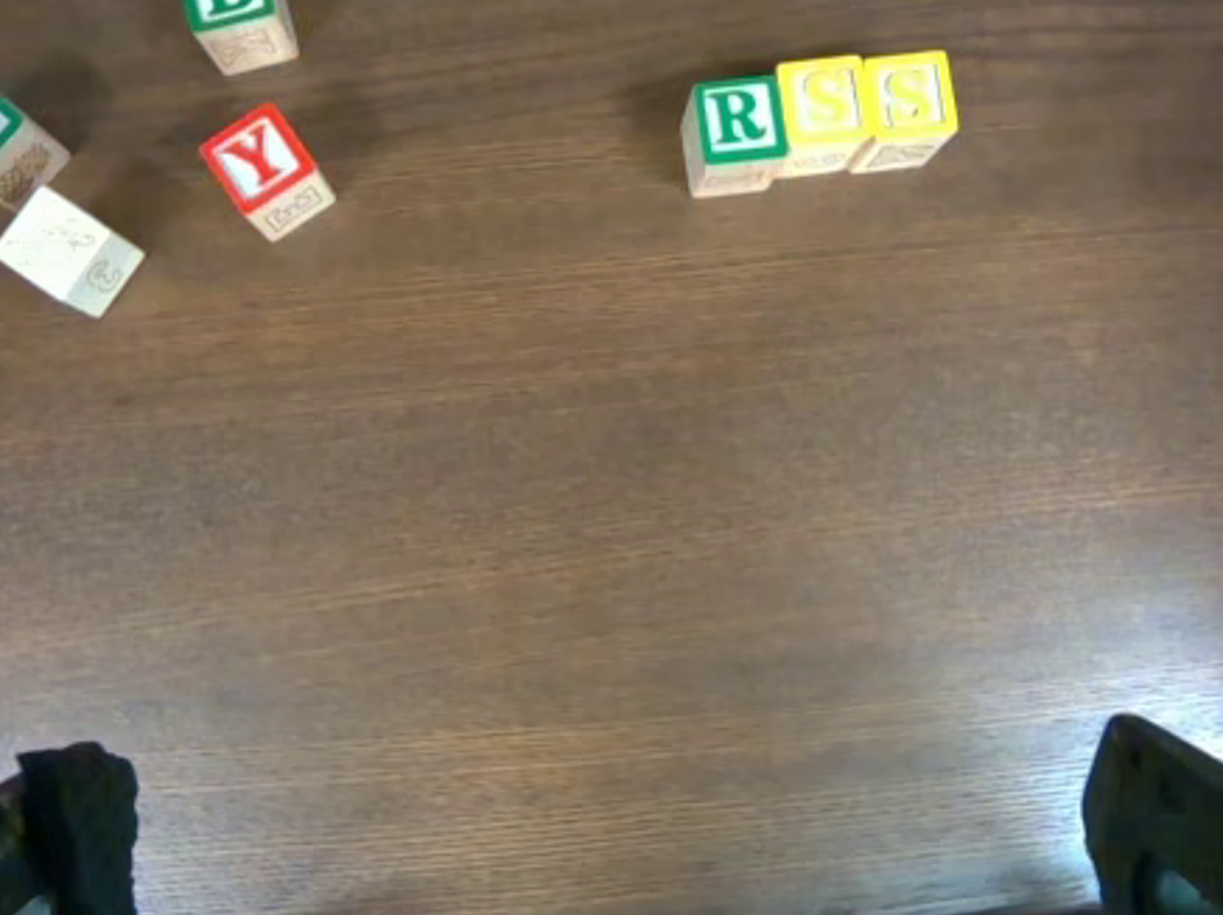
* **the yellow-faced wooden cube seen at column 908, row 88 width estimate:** 3 centimetres
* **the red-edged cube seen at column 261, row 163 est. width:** 3 centimetres
